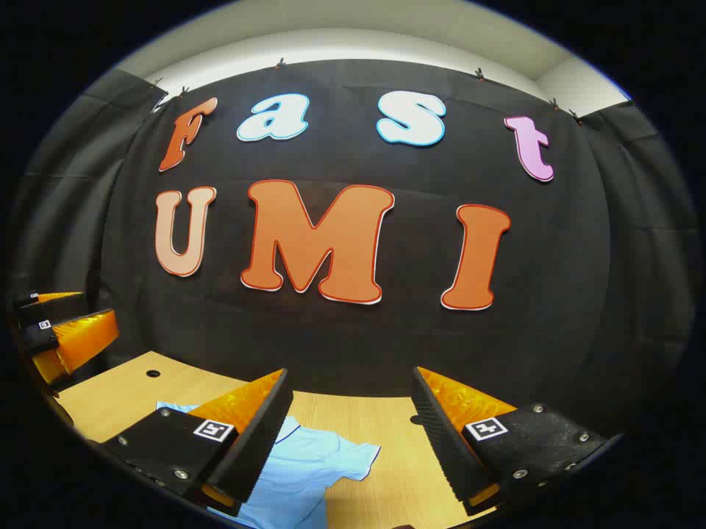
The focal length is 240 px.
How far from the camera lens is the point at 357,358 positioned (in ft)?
1.871

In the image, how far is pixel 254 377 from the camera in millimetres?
590

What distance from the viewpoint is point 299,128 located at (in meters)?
0.567

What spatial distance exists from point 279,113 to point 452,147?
1.739 ft

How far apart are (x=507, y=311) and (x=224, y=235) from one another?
2.593 feet

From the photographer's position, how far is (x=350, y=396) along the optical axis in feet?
1.969

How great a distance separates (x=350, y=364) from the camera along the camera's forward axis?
57.5 centimetres

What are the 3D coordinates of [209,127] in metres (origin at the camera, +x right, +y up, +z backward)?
(-0.507, 0.565, -0.591)

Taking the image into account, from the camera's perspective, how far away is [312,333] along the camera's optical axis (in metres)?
0.561

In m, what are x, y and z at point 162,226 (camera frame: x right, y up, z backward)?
(-0.609, 0.144, -0.567)

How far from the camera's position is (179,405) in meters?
0.370

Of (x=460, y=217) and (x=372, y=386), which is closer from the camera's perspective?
(x=460, y=217)

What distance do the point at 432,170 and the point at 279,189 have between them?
38.4 centimetres

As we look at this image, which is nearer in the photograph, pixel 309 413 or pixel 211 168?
pixel 309 413

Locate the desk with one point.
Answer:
[120,397]

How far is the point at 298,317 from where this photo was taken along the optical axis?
55.6cm

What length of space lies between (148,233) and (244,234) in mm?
406
